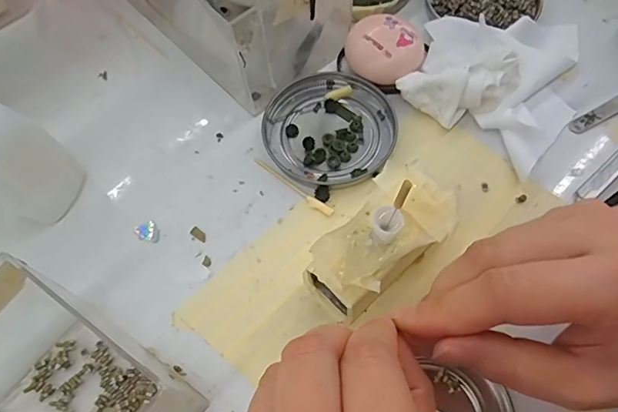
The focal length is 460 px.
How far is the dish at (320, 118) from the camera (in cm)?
28.1
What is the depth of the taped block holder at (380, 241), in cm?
23.4
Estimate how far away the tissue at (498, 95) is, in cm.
28.8
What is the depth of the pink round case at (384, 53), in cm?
29.0
